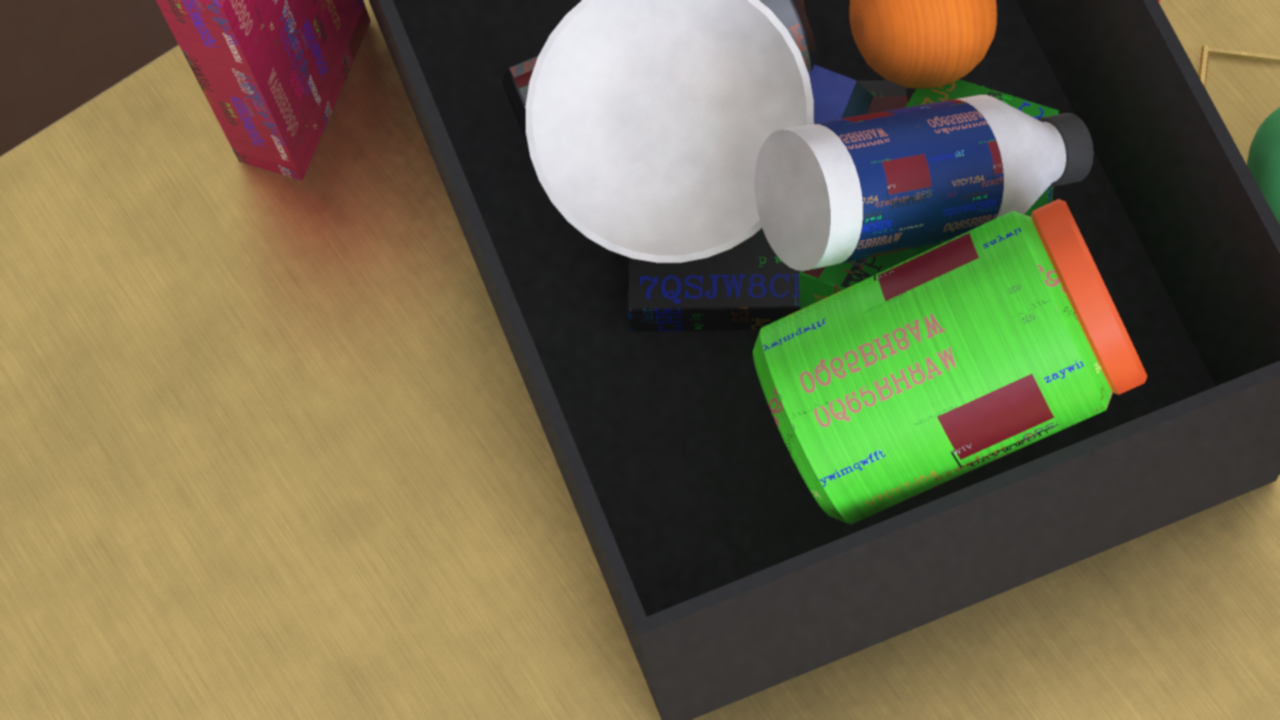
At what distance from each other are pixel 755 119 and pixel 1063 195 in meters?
0.193

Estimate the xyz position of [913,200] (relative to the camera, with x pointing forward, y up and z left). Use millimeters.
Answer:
(1024, 64, -110)

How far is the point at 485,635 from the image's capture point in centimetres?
116.1

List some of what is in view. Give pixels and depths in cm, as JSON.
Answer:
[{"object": "bowl", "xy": [662, 120], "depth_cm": 110.6}]

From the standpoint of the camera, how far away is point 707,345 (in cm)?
120.0

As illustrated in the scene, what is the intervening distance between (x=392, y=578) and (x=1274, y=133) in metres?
0.452

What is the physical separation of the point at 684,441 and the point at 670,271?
0.260 ft

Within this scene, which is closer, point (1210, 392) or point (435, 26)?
point (1210, 392)

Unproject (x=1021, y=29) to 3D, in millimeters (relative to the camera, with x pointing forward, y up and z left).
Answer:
(1246, 162, -187)

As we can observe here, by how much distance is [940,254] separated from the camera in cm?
100.1

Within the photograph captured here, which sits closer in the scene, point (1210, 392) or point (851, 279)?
point (1210, 392)

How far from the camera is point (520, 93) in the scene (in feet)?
3.653

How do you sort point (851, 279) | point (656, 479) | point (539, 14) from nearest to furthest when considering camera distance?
1. point (851, 279)
2. point (656, 479)
3. point (539, 14)

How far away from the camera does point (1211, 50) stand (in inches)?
48.61

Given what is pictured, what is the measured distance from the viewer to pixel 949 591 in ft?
3.643

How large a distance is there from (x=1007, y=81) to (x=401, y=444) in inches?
13.44

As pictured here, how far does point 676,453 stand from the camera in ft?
3.878

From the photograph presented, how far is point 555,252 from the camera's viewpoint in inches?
48.11
